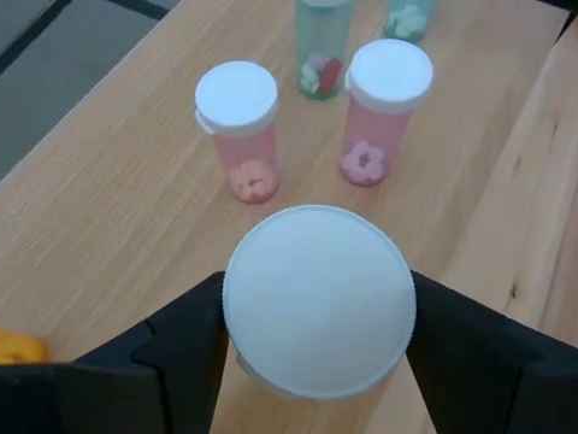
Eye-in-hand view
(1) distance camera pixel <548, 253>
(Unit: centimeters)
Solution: about 31.8 cm
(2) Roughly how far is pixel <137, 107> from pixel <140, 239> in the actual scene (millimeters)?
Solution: about 72 mm
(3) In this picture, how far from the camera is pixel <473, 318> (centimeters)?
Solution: about 7.5 cm
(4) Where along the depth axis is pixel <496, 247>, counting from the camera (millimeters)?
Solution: about 320 mm
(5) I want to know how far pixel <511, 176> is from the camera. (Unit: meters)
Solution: about 0.346 m
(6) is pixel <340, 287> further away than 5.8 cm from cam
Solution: yes
